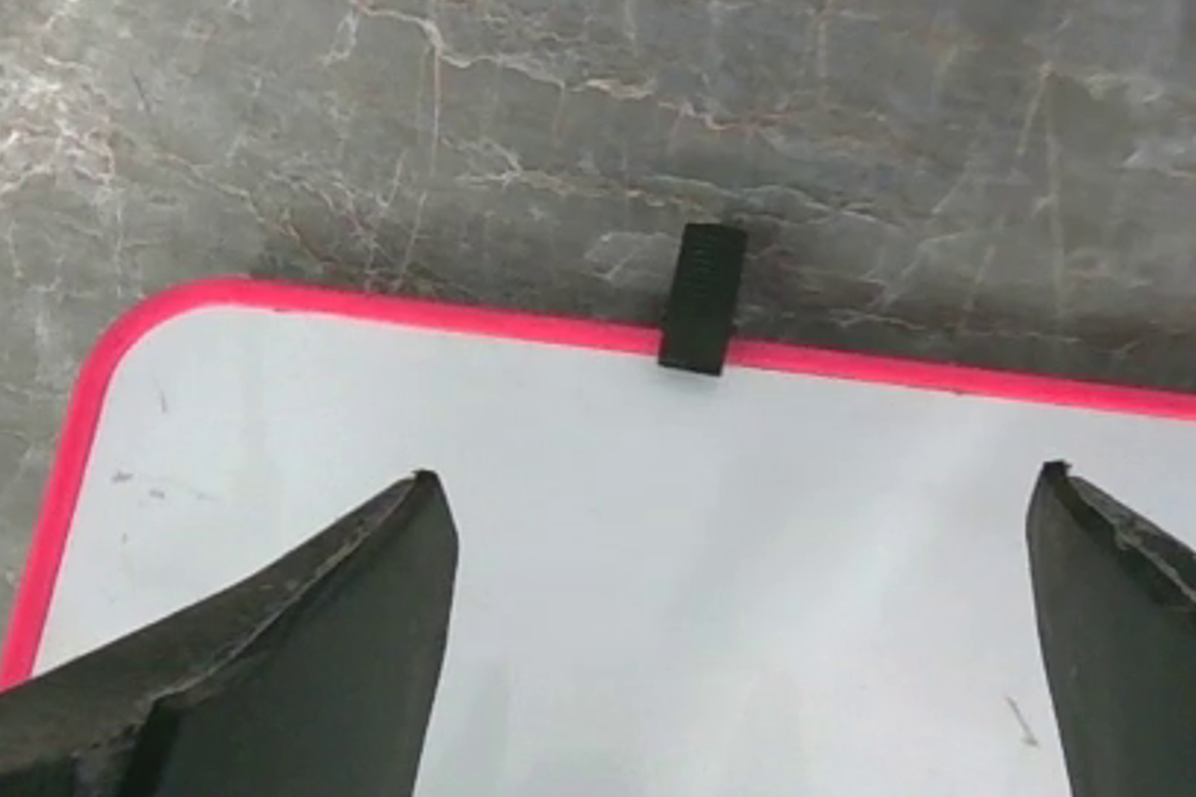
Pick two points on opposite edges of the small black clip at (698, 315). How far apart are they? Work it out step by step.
Physical span ≈ 3.0 cm
Edges: (689, 368), (715, 224)
Apparent span = √((715 − 689)² + (368 − 224)²) = 146 px
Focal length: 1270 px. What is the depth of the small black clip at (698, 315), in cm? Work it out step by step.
Distance = focal length × physical span ÷ apparent span = 1270 × 3.0 ÷ 146 = 26.1 cm
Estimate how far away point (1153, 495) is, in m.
0.260
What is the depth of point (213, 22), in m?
0.253
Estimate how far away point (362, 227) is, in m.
0.270
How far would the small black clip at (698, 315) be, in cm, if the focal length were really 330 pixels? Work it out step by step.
Distance = focal length × physical span ÷ apparent span = 330 × 3.0 ÷ 146 = 6.8 cm
